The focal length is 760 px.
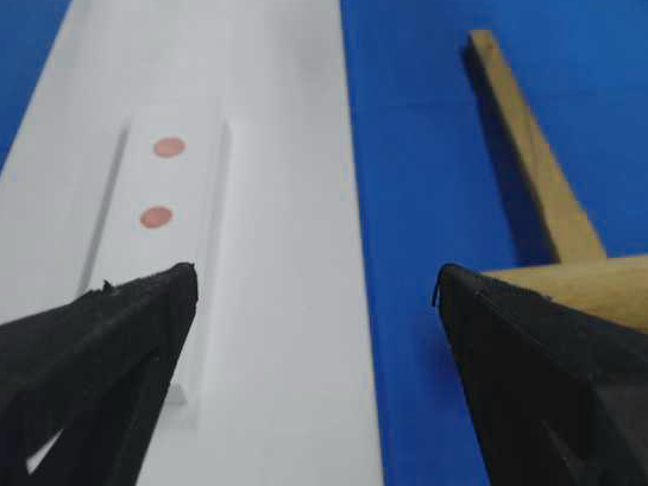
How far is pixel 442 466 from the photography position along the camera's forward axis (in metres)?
0.313

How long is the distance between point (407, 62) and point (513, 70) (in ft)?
0.237

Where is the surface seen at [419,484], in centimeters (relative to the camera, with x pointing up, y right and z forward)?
(-9.8, 3.9, 30.8)

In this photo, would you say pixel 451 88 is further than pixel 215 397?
Yes

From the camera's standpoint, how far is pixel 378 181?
44.5cm

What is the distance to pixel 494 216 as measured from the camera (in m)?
0.418

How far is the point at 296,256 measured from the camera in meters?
0.400

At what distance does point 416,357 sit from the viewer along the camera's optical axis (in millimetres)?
353

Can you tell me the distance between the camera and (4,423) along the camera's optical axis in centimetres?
8.9

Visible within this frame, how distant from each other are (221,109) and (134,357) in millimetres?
359

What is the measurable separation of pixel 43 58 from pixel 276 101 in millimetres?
197

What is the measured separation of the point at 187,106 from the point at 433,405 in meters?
0.248

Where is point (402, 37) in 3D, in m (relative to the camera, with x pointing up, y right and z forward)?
(0.150, 0.057, 0.556)

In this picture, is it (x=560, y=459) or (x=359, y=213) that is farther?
(x=359, y=213)

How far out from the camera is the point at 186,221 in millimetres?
398

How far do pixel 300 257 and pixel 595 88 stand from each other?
238 millimetres

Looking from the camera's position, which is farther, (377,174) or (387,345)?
(377,174)

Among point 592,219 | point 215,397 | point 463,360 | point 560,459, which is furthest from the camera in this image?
point 592,219

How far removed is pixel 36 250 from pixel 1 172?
82 mm

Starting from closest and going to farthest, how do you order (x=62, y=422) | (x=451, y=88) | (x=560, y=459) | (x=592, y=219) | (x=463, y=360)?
(x=62, y=422) < (x=560, y=459) < (x=463, y=360) < (x=592, y=219) < (x=451, y=88)

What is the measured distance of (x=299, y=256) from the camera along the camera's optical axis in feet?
1.312

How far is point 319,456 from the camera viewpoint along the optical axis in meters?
0.317

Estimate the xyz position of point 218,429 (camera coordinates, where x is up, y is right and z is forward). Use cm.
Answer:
(-8.2, -4.6, 32.9)
